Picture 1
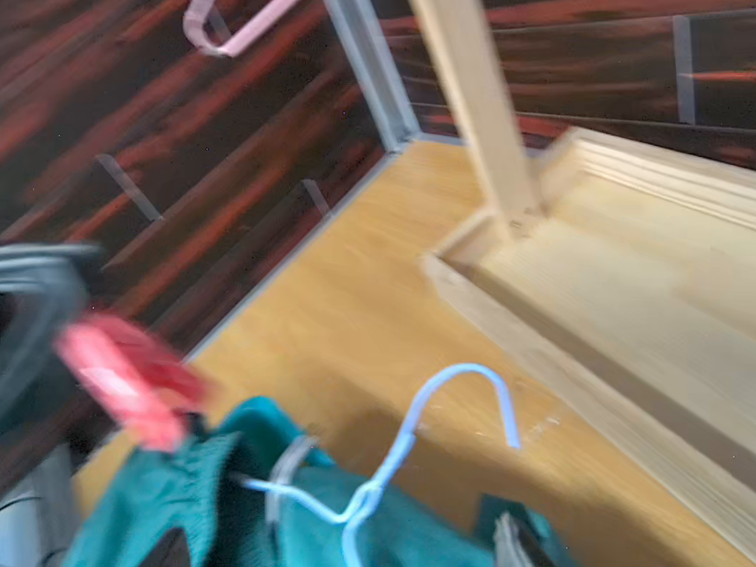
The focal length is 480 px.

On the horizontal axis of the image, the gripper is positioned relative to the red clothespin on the right.
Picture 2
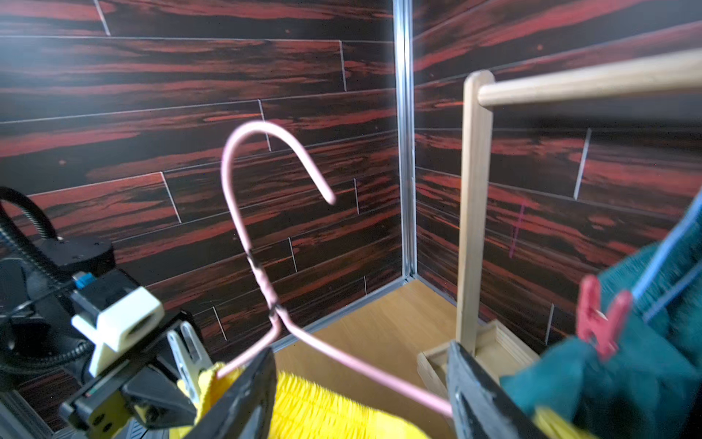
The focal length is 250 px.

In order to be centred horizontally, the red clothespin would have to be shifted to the left.
